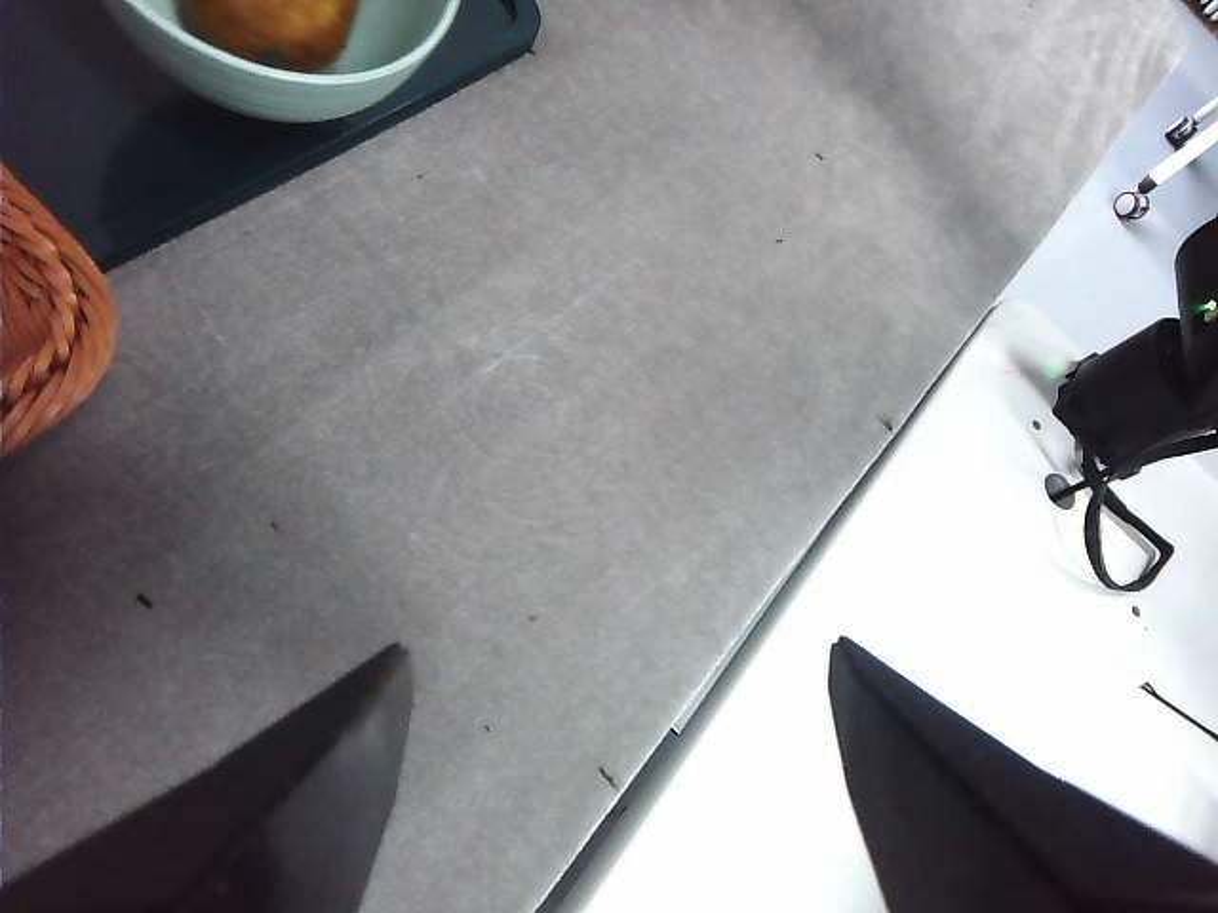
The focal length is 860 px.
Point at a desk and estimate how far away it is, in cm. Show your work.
Location: (571, 381)
Edges: (271, 194), (778, 577)
Size in pixels = √((778 - 271)² + (577 - 194)²) = 635 px
Real size ≈ 25.1 cm
Distance = focal length × real size / size in pixels = 860 × 25.1 / 635 = 34.0 cm
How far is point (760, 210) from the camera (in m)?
0.44
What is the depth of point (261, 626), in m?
0.27
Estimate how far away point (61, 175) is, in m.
0.30
